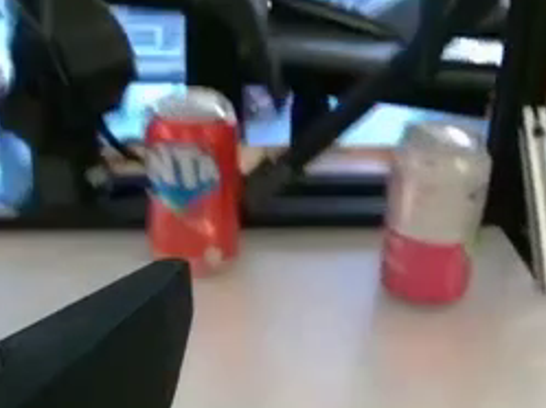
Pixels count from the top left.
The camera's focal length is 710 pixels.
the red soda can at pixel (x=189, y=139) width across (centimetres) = 6.2
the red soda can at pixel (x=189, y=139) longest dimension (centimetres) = 13.2
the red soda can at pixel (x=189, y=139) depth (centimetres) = 47.5
